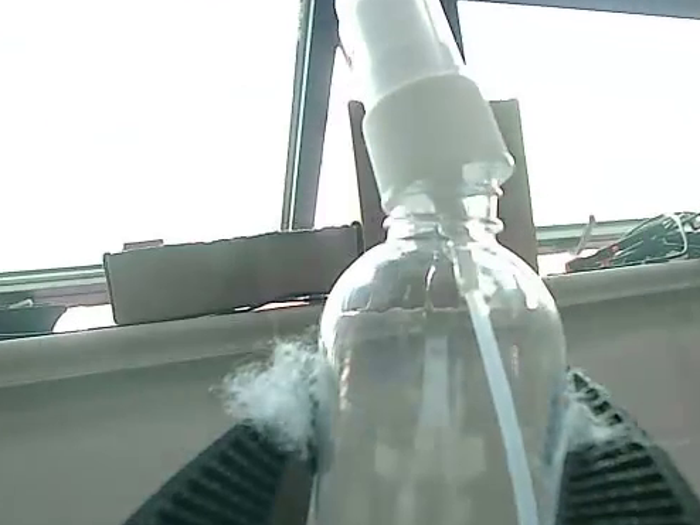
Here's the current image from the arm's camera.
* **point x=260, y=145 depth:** 88 centimetres.
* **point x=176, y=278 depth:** 45 centimetres.
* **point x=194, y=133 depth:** 85 centimetres.
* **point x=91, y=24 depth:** 79 centimetres.
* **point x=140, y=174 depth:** 83 centimetres.
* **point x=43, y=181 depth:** 79 centimetres.
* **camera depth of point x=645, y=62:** 106 centimetres.
